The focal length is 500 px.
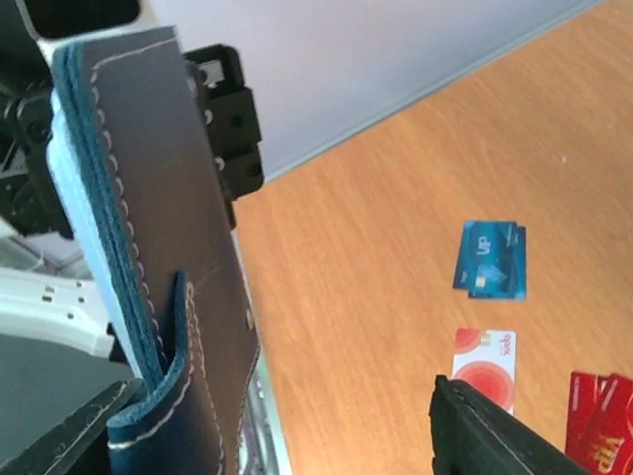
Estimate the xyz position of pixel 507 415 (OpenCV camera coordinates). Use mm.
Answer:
(28, 27, 77)

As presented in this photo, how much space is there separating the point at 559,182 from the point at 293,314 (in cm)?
32.4

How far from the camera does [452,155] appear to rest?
62.5cm

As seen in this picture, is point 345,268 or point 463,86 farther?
point 463,86

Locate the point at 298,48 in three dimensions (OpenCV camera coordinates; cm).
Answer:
(-2.5, -25.7, 67.6)

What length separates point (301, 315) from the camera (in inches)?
22.95

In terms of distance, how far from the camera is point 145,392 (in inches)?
3.24

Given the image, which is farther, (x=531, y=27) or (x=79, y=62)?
(x=531, y=27)

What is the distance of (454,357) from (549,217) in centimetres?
17.8

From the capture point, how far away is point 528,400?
443mm

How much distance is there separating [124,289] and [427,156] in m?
0.599

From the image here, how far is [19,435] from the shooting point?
643mm

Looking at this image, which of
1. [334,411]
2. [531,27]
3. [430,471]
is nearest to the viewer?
[430,471]

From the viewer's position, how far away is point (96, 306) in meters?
0.461

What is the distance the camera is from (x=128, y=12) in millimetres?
184

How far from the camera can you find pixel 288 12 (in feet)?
2.086

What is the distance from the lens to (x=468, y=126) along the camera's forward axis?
641mm

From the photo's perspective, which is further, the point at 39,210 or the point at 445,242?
the point at 445,242

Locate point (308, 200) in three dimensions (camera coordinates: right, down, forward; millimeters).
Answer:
(-11, -50, 681)

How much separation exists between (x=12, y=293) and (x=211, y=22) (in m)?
0.395

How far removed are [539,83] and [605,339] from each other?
338 mm

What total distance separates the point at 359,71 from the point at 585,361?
0.479m

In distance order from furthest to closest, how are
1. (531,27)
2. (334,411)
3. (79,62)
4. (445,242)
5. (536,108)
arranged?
(531,27) → (536,108) → (445,242) → (334,411) → (79,62)
